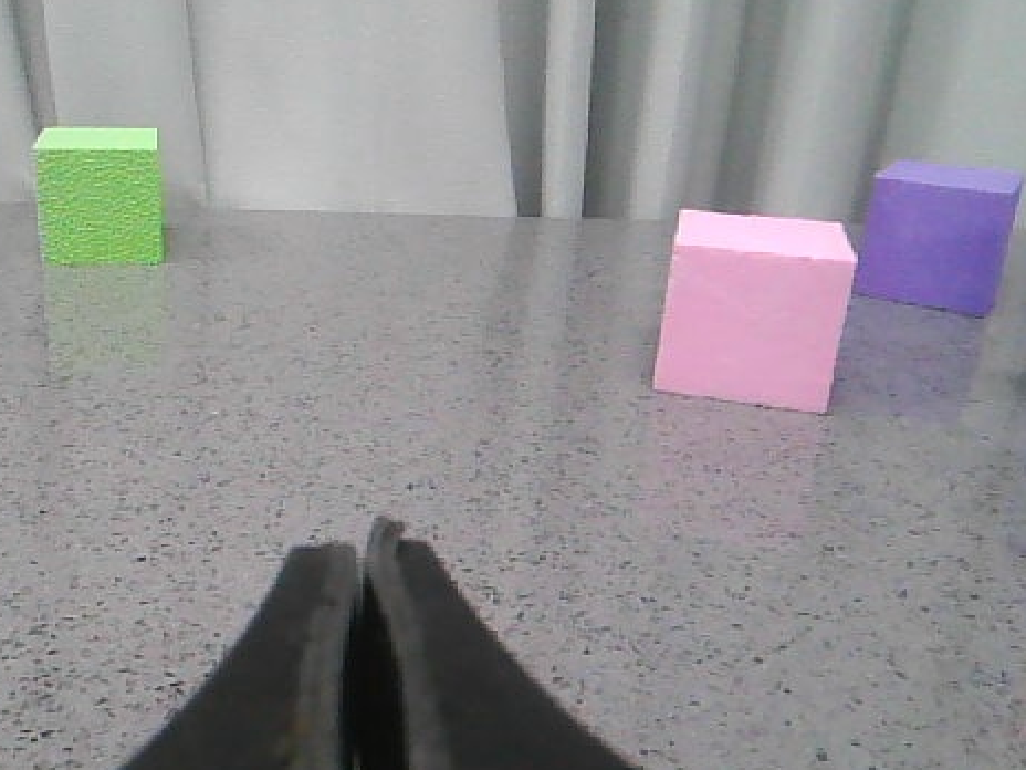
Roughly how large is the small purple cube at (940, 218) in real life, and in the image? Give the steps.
Real span ≈ 6.9 cm
Edges: (925, 304), (950, 167)
Span in the image = √((950 − 925)² + (304 − 167)²) = 139 px
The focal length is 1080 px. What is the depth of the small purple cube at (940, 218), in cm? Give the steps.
Distance = focal length × real span ÷ span in the image = 1080 × 6.9 ÷ 139 = 53.6 cm
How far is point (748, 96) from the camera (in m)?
0.71
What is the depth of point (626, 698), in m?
0.25
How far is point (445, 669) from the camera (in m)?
0.09
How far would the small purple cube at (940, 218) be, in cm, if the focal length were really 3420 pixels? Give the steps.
Distance = focal length × real span ÷ span in the image = 3420 × 6.9 ÷ 139 = 169.8 cm
